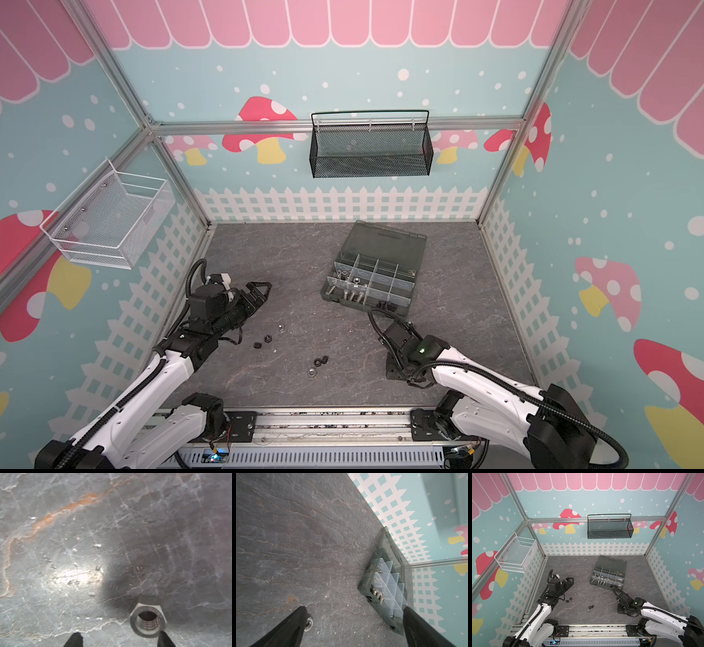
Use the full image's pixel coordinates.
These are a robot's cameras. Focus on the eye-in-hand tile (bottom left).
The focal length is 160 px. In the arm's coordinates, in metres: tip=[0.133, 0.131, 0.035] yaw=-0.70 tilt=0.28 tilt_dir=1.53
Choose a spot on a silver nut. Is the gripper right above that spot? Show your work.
Silver nut: at (147, 622)
Going straight down, the gripper lands at: (124, 614)
Error right in the image: about 0.017 m
Error up in the image: about -0.001 m
Image right, in the arm's axes = (cos(yaw), sin(yaw)) = (cos(-0.70), sin(-0.70)) = (0.765, -0.644)
Image up, in the arm's axes = (-sin(yaw), cos(yaw)) = (0.644, 0.765)
Move = error right * image right + error up * image up = 0.017 * (0.765, -0.644) + (-0.001) * (0.644, 0.765) = (0.012, -0.012) m
New position = tip + move = (0.133, 0.131) + (0.012, -0.012) = (0.145, 0.119) m
Length of the move = sqrt(0.012^2 + (-0.012)^2) = 0.017 m
Lined up (within 0.02 m)? 0.017 < 0.02, so yes
